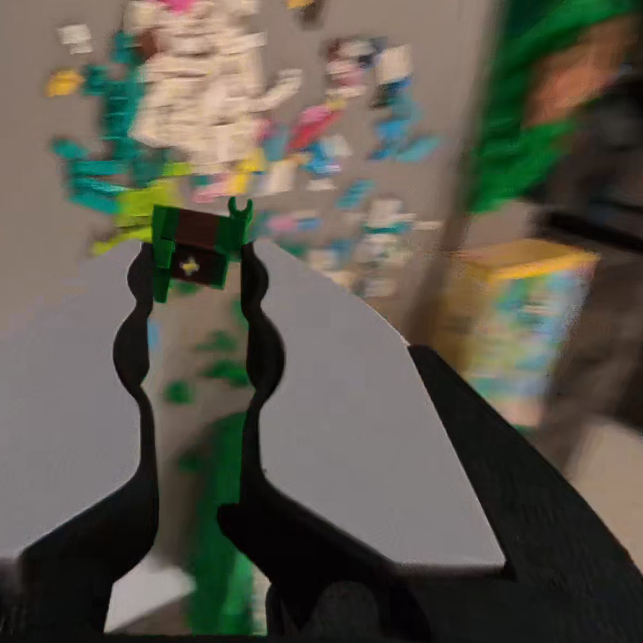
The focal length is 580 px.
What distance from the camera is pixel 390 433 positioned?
0.084 m

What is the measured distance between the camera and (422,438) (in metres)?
0.083

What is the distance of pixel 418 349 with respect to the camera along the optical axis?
10.0 cm

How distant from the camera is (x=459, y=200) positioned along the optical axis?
614mm

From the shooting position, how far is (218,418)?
490mm

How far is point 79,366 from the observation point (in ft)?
0.276

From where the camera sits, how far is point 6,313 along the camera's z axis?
312mm

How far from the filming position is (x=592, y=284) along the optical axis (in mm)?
3271
